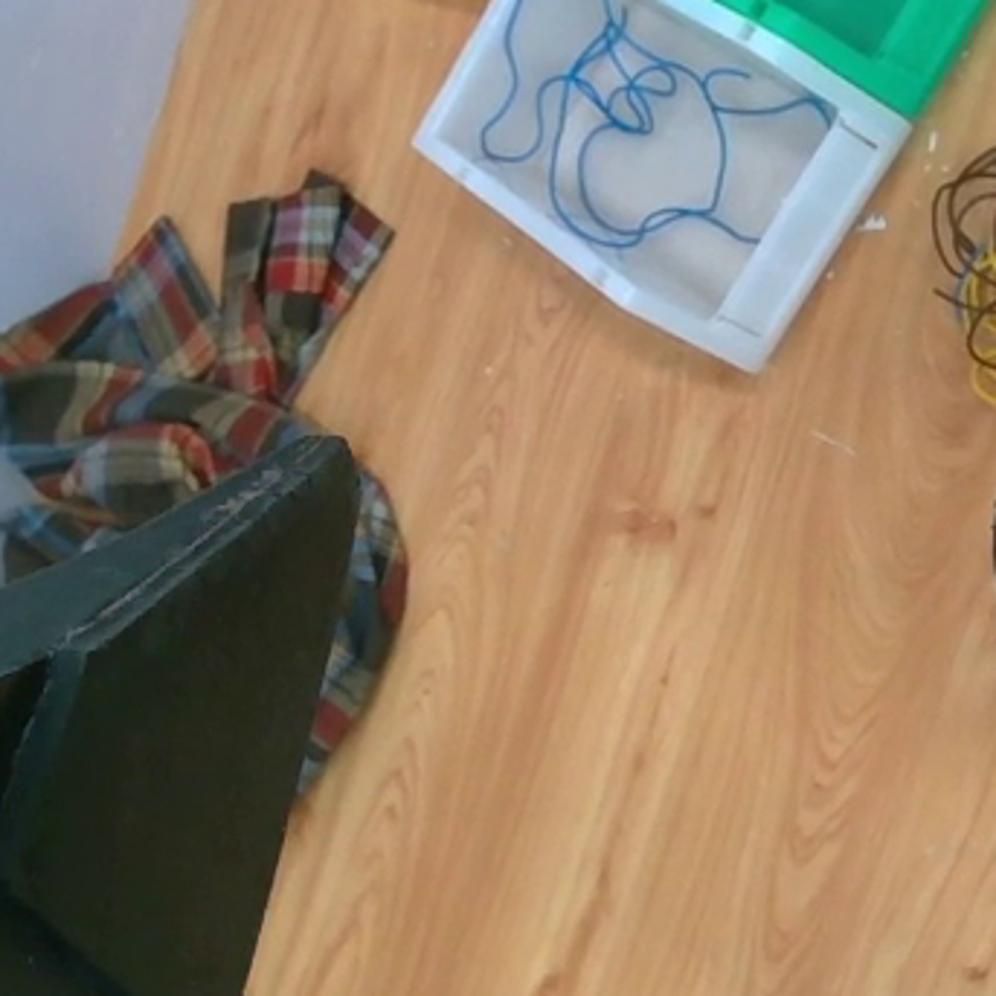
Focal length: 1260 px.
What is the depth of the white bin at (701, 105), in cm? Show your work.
Real size: about 18.4 cm
Edges: (470, 40), (833, 248)
Apparent size = sqrt((833 - 470)^2 + (248 - 40)^2) = 418 px
Distance = focal length * real size / apparent size = 1260 * 18.4 / 418 = 55.5 cm
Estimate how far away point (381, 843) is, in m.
0.613
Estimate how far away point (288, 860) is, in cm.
64.1
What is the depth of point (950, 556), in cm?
49.7
